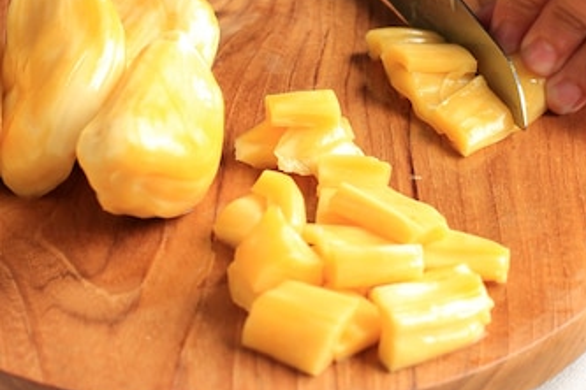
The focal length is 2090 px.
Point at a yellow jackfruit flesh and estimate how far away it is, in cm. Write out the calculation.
Position in the image: (157, 134)
Edge pixels: (127, 213), (189, 41)
Apparent size = √((189 − 127)² + (213 − 41)²) = 183 px
Real size ≈ 5.3 cm
Depth = focal length × real size / apparent size = 2090 × 5.3 / 183 = 60.5 cm
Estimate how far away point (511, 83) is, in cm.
66.5
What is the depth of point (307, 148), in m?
0.637
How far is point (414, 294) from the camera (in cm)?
58.6
